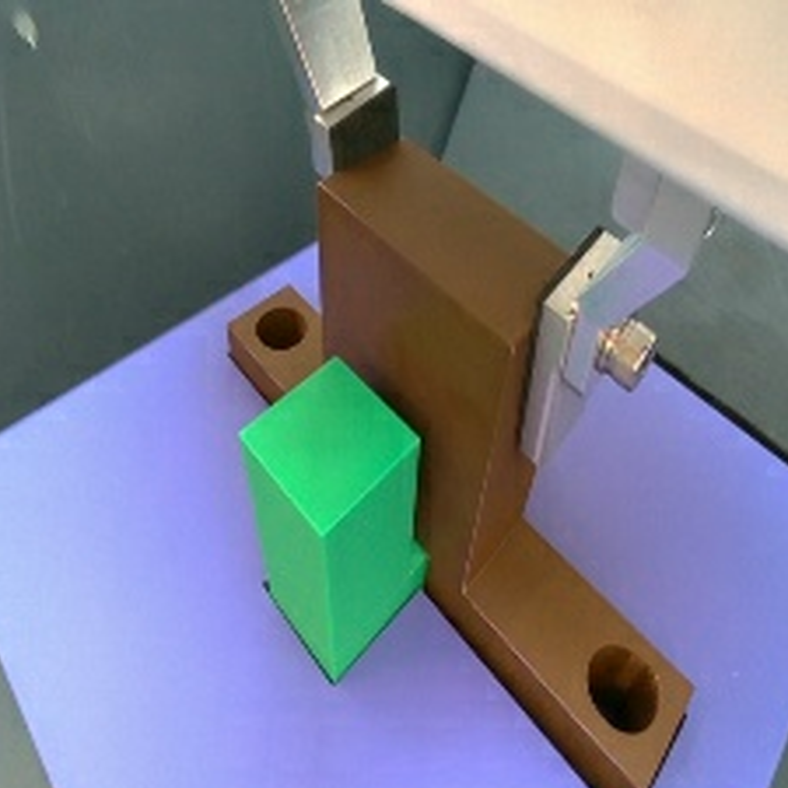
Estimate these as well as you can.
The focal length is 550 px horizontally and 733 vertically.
teleop here, will the green block at (334, 471) fit between the pads at 3 centimeters open? no
Give the depth of the green block at (334, 471) relative to the camera. Use a full sentence. The distance between the lens and the green block at (334, 471) is 12.3 centimeters.
